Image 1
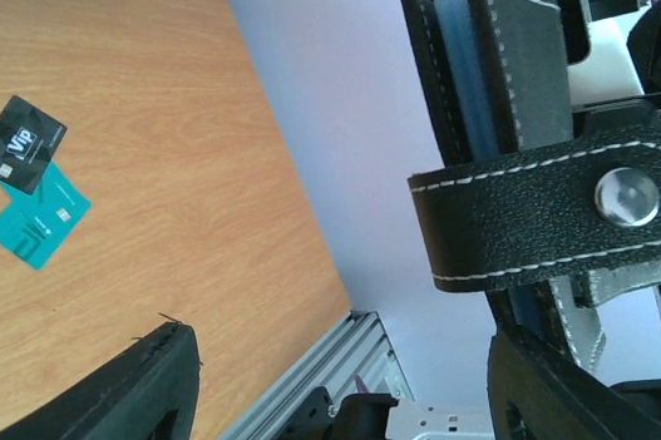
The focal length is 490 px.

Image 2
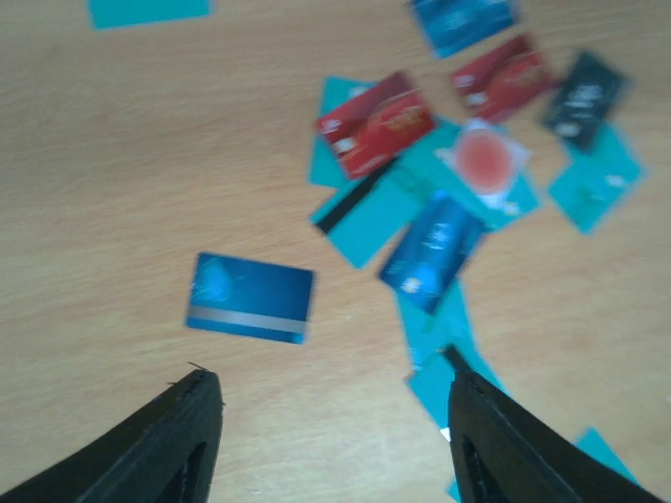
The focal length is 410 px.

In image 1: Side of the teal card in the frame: left.
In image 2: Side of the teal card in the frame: right.
